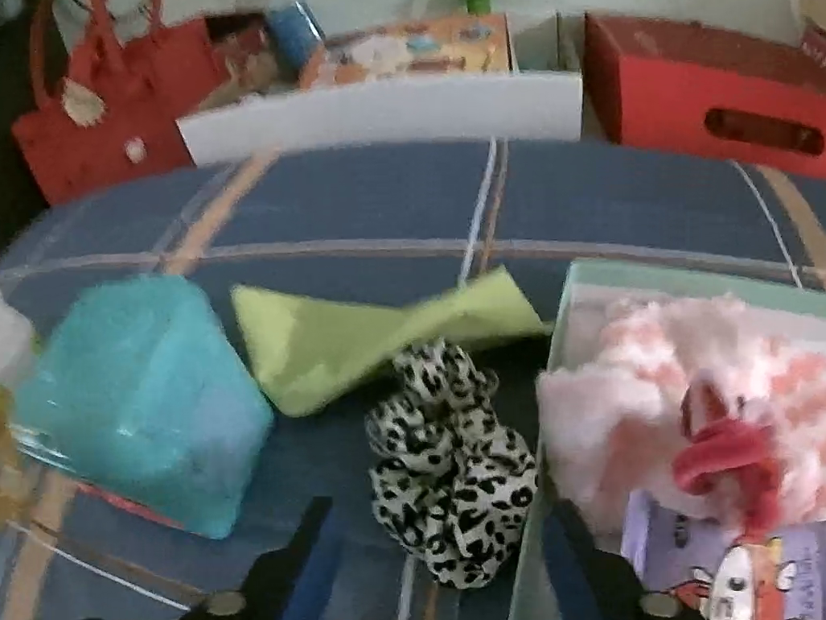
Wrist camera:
Judging from the image, the leopard-print scrunchie located at (453, 444) is about 0.085m long.
The segment joining the leopard-print scrunchie located at (453, 444) and the lime green cloth located at (292, 350) has a length of 0.099m.
Of the leopard-print scrunchie located at (453, 444) and the red box located at (694, 88), the one with the larger depth is the red box.
